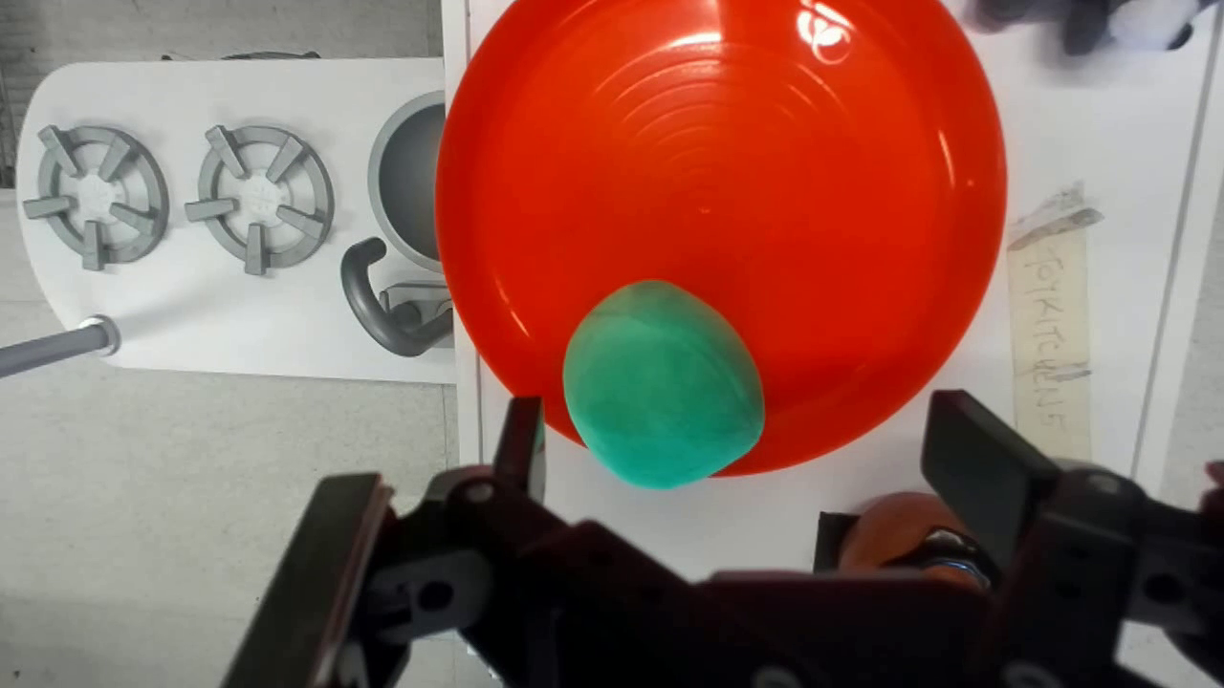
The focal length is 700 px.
- front-most of the green plushie, the orange plate: the green plushie
- the green plushie_width: 6cm
